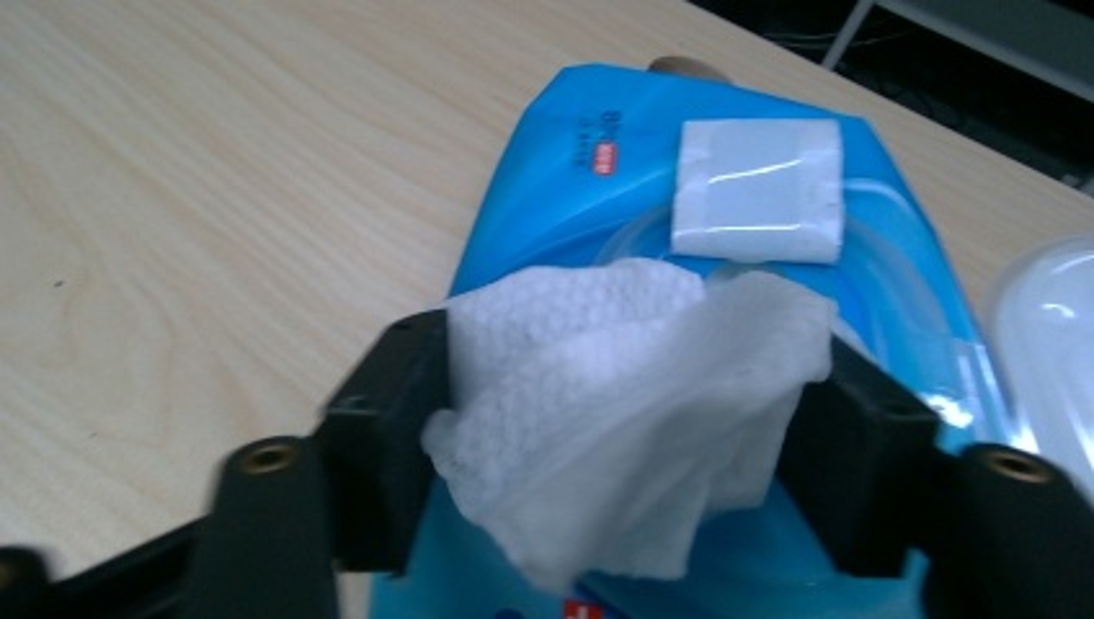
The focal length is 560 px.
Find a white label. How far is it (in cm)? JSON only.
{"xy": [757, 189], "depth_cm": 13.1}
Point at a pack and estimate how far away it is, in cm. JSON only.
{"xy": [581, 181], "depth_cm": 14.6}
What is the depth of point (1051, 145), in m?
1.509
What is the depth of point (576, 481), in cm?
7.3
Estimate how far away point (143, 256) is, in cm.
17.8
